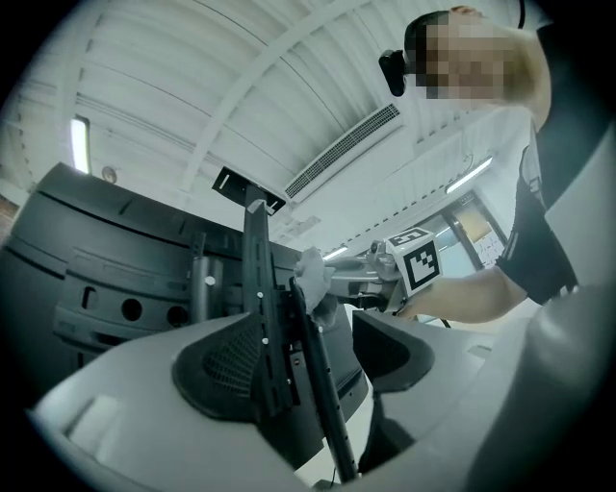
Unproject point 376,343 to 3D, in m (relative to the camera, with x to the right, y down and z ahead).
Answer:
(0.035, 0.052, 0.061)

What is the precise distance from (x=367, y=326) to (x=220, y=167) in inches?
70.48

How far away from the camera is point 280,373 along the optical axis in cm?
21.7

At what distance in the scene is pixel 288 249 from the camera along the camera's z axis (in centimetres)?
62.5

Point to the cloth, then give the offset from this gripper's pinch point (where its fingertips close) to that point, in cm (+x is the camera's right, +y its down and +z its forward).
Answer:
(313, 273), offset (0.0, -1.1, 8.6)

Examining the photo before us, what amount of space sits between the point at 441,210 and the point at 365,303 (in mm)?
4084

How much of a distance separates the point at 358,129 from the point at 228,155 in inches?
50.19

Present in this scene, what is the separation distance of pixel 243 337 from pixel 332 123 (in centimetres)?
170.5

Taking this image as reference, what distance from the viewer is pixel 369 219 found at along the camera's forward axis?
299.0 centimetres

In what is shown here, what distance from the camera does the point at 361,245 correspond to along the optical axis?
142.02 inches

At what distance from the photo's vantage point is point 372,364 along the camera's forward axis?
0.201 ft

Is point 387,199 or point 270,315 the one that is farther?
point 387,199

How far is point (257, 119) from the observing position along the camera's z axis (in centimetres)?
102.5

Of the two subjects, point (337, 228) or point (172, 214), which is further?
point (337, 228)

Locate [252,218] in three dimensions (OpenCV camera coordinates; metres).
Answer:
(-0.146, -0.064, 0.370)

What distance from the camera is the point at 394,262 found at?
18.0 centimetres

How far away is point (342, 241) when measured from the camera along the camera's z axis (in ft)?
11.927

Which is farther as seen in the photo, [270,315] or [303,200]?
[303,200]
